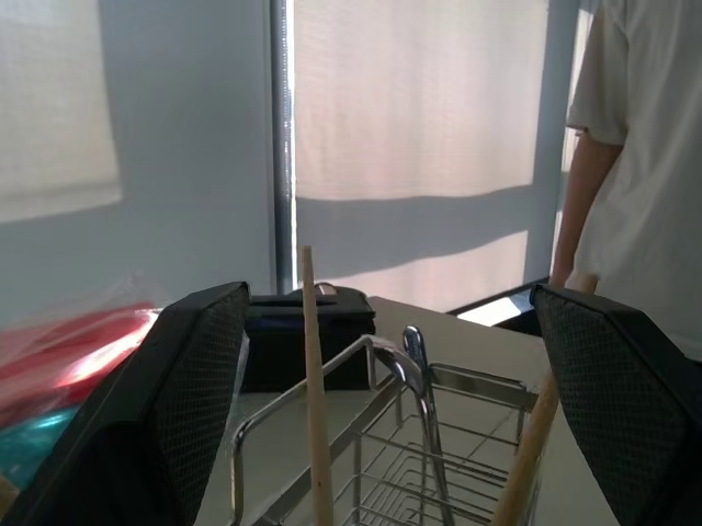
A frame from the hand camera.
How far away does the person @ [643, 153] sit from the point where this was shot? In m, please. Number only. 0.677
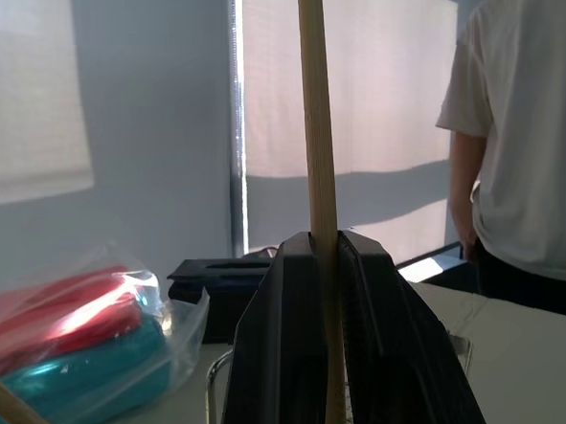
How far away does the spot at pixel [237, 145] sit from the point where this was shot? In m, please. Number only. 0.951
